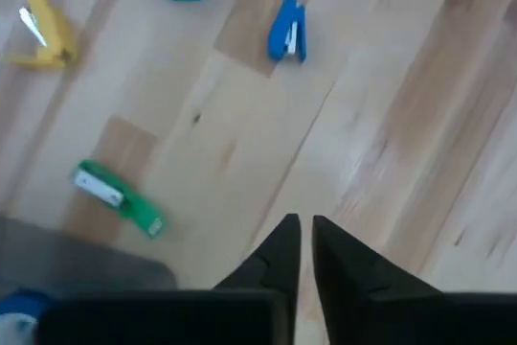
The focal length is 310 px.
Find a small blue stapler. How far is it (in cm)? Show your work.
Pixel: (286, 34)
Endpoints: (270, 31), (305, 31)
Size in pixels = 305 - 270 = 35 px
True size ≈ 2.4 cm
Distance from the camera = focal length * true size / size in pixels = 310 * 2.4 / 35 = 21.3 cm
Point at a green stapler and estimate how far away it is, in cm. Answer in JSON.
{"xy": [119, 197], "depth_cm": 21.3}
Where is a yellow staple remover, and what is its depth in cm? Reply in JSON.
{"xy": [48, 30], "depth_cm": 20.3}
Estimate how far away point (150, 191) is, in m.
0.23
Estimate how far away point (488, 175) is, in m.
0.23
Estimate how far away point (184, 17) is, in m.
0.22
